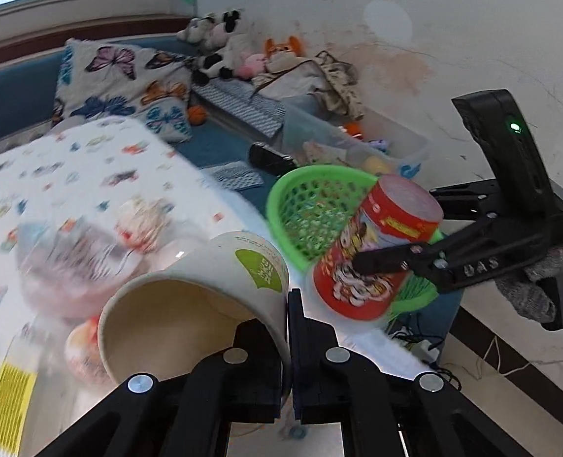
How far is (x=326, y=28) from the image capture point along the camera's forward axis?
97.3cm

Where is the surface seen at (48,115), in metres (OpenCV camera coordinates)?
(-0.907, -0.432, 0.861)

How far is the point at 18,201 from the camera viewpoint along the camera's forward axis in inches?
11.74

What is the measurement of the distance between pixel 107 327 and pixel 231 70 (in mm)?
1283

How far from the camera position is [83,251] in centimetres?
22.2

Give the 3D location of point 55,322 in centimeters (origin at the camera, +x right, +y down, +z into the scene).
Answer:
(-17.1, 7.3, 17.6)

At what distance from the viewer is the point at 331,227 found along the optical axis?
548 millimetres

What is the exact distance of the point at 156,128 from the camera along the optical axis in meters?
1.021

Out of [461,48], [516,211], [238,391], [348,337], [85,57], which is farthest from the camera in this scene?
[85,57]

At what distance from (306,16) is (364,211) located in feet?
3.793

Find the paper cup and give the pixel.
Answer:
(192, 305)

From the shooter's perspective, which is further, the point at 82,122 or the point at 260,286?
the point at 82,122

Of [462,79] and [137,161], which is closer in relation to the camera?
[137,161]

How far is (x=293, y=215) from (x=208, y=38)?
1.150 m

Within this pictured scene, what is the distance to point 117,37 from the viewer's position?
1.136 meters

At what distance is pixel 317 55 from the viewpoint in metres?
1.036

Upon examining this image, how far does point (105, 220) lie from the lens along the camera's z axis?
1.033 feet

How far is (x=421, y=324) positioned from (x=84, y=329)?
0.707 m
